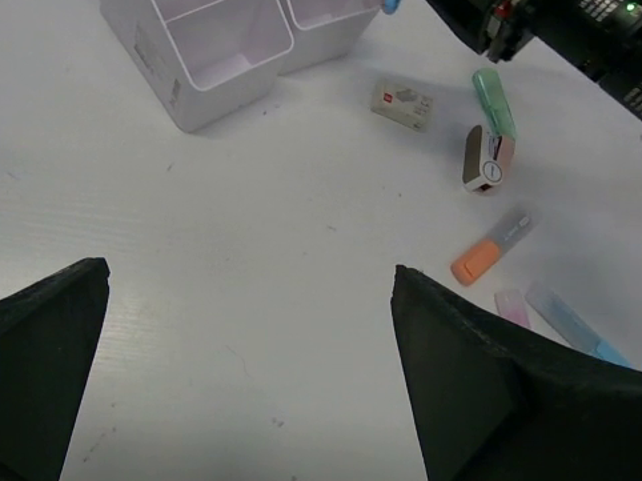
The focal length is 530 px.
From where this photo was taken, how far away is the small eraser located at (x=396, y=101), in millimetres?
Somewhere near 483 mm.
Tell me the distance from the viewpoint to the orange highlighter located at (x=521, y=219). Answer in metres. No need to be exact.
Somewhere near 0.49 m.
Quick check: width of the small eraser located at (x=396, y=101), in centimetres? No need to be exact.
Around 3 cm, I'd say.
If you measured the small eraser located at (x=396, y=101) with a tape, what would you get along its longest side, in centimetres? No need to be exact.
6 cm or so.
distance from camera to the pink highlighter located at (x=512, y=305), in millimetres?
It's roughly 464 mm from the lens.
